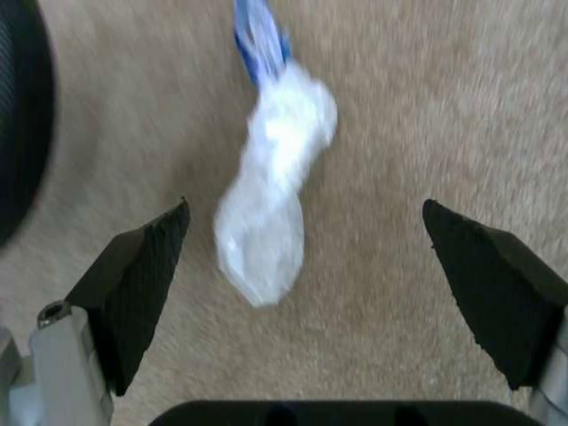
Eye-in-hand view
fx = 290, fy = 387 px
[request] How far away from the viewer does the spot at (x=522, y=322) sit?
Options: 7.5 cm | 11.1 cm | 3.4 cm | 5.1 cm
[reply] 7.5 cm
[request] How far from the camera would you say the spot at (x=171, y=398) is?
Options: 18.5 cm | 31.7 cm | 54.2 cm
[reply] 18.5 cm
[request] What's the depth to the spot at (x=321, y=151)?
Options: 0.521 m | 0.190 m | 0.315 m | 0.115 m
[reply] 0.190 m
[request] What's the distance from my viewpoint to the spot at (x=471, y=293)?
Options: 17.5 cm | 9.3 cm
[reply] 9.3 cm
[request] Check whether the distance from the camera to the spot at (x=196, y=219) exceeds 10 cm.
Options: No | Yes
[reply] Yes
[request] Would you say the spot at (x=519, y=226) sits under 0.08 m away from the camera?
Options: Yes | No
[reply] No
